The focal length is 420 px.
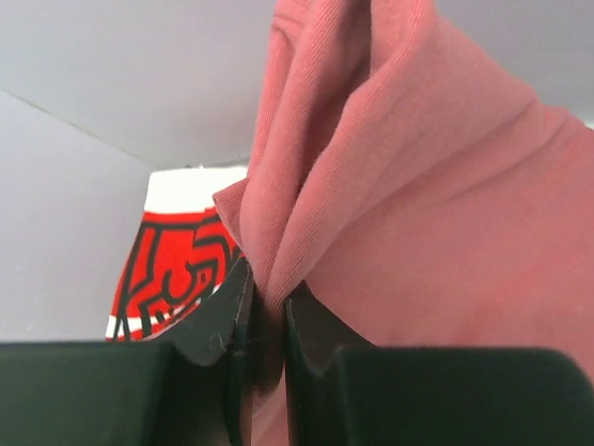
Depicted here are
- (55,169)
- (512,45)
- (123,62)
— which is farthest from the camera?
(55,169)

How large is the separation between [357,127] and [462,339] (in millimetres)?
108

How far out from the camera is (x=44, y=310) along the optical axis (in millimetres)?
415

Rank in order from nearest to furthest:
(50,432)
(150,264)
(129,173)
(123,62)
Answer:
(50,432) → (123,62) → (150,264) → (129,173)

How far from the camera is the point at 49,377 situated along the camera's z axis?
0.03 meters

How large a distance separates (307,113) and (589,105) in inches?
9.21

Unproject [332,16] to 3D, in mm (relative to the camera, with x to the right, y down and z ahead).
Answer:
(10, -60, 122)

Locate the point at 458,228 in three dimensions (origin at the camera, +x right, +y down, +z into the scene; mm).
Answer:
(64, 2, 170)

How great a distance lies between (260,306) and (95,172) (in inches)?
16.64

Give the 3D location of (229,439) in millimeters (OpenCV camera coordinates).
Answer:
(-11, 36, 70)

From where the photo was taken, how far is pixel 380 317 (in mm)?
166

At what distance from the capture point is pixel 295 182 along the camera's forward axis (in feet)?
0.44

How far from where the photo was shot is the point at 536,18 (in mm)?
218

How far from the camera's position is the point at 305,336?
0.08 metres

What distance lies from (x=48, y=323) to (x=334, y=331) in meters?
0.43

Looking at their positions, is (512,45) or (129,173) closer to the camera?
(512,45)

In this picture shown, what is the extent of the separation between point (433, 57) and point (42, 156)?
1.392 feet

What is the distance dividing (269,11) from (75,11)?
139 mm

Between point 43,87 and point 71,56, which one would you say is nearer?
point 71,56

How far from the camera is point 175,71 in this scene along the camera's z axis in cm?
32.4

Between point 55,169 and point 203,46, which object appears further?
point 55,169

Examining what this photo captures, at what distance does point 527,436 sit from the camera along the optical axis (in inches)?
1.20

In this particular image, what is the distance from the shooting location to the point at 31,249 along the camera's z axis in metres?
0.41
